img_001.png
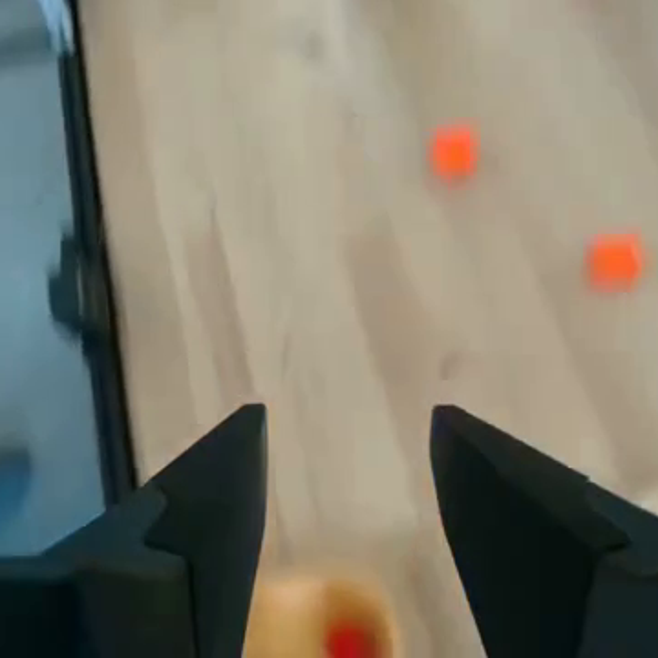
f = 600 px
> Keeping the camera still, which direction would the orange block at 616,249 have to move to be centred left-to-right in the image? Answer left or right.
left
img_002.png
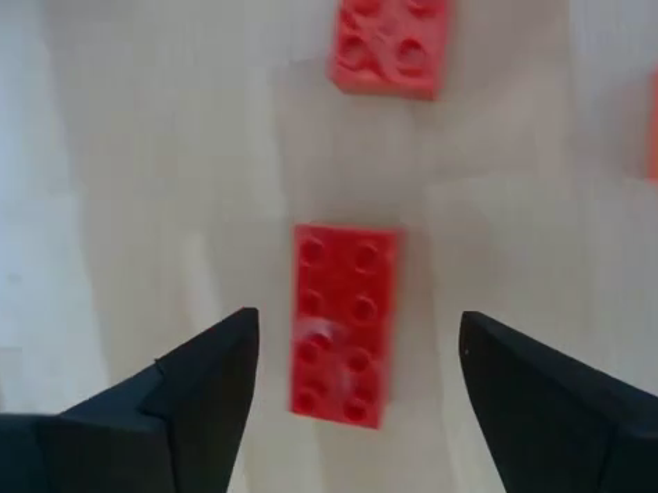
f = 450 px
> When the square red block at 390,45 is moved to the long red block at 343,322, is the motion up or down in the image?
down
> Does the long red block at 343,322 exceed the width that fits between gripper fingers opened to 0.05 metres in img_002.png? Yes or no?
No
